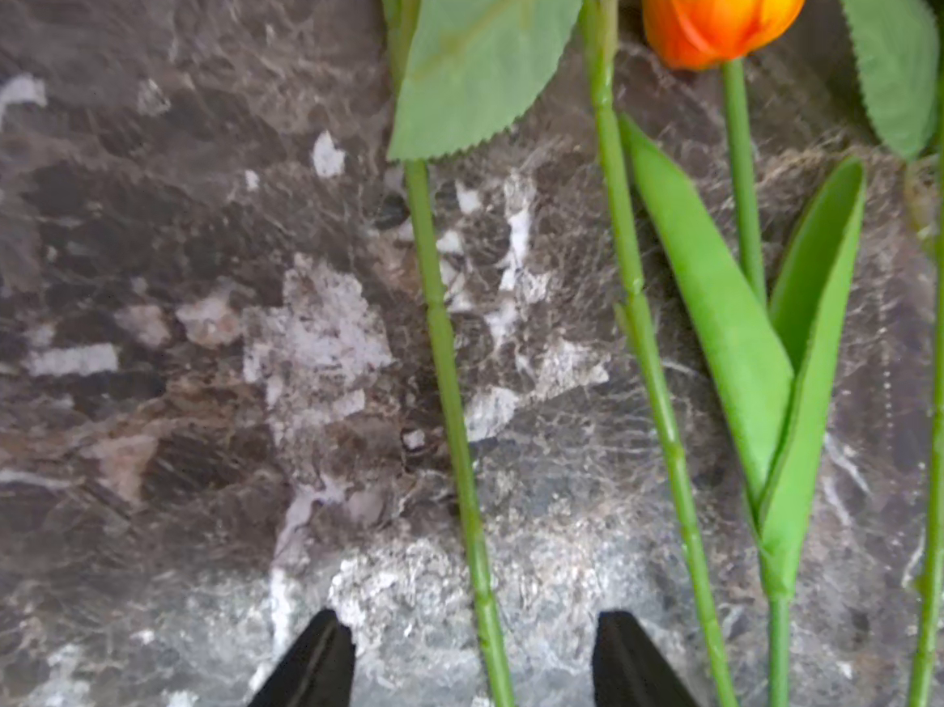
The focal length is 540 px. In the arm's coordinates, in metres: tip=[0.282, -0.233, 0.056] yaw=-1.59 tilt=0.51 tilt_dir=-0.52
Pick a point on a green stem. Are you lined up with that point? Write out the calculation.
Green stem: pixel (447, 368)
Spot straight below the gripper: (430, 540)
Gap right in the picture ≈ 0.002 m
Gap up in the picture ≈ 0.042 m
Picture right, in the arm's axes = (cos(yaw), sin(yaw)) = (cos(-1.59), sin(-1.59)) = (-0.019, -1.000)
Picture up, in the arm's axes = (-sin(yaw), cos(yaw)) = (1.000, -0.019)
Move = gap right × picture right + gap up × picture up = 0.002 × (-0.019, -1.000) + 0.042 × (1.000, -0.019) = (0.042, -0.003) m
New position = tip + move = (0.282, -0.233) + (0.042, -0.003) = (0.324, -0.236) m
Length of the move = √(0.042² + (-0.003)²) = 0.042 m
Lined up (within 0.02 m)? 0.042 ≥ 0.02, so no
